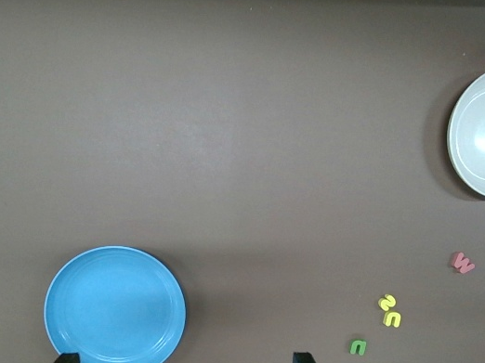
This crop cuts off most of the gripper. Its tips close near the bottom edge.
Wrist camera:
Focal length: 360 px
Query: how much do we shift the wrist sideways to center the fingers on the blue plate @ (115, 314)
Answer in inches. Count right as positive.
Result: -5.1
Query: How far does the arm still need to advance before the fingertips are even with the blue plate @ (115, 314), in inches?
Result: 14.2
